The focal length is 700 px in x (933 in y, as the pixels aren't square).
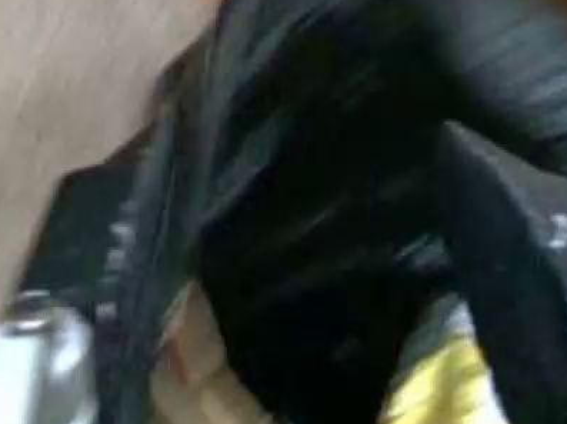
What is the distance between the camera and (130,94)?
50.9cm

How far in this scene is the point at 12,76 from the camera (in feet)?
1.540

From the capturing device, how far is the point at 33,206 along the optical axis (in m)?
0.438

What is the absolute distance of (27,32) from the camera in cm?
49.0

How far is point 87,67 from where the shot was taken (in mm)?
502

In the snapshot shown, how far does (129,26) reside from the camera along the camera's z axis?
1.759ft

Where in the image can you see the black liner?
(370,134)
